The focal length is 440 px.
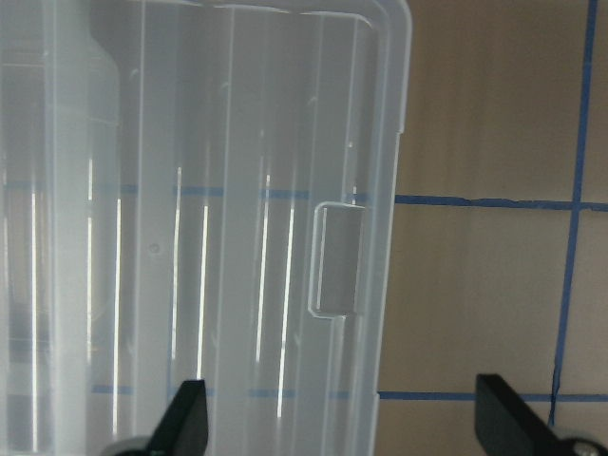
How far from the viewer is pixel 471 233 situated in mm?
517

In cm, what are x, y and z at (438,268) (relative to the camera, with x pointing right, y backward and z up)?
(15.6, -52.1, -4.8)

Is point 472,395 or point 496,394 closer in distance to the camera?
point 496,394

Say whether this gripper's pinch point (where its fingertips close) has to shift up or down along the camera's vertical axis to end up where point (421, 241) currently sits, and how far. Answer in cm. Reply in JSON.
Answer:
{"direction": "up", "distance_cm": 4.2}

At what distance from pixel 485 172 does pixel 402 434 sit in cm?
33.5

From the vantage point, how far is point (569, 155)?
1.668ft

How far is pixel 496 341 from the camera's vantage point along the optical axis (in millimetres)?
536

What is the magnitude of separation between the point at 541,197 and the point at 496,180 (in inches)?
2.25

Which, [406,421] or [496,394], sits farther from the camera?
[406,421]

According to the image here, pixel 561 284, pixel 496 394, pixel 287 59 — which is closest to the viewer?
pixel 496 394

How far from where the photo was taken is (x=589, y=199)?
0.516 metres

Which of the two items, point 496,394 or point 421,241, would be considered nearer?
point 496,394

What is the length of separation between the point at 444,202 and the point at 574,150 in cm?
16.1

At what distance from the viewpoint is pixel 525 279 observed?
0.527 m

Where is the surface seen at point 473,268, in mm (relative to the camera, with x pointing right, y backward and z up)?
(198, -523, -48)

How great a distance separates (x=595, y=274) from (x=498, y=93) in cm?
24.7

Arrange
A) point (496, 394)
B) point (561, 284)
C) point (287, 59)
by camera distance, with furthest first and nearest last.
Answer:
point (561, 284)
point (287, 59)
point (496, 394)

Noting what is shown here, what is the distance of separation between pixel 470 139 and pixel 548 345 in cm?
27.0

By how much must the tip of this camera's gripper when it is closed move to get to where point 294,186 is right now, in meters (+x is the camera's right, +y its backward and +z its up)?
(-0.025, -0.343, 0.105)

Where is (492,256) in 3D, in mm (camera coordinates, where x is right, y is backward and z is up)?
(220, -521, -33)

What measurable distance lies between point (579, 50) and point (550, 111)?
0.074 metres

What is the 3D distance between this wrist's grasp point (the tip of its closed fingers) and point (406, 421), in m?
0.441

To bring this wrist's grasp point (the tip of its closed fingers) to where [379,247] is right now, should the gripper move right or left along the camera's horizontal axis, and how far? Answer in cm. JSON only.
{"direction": "right", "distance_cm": 4.3}

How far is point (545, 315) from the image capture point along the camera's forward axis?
534 millimetres

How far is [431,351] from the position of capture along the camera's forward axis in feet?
1.755

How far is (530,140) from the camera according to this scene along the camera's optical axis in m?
0.505

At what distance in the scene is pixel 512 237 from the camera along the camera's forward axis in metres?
0.519
